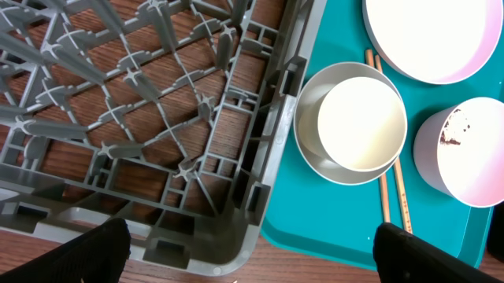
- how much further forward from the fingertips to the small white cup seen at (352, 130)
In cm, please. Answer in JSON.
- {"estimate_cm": 11.9}
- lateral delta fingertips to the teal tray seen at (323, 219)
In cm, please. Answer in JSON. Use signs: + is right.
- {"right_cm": 8.1}
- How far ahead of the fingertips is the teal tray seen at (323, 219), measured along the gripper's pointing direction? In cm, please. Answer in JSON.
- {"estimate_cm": 15.2}
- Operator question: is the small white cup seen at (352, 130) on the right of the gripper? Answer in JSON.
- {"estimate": true}
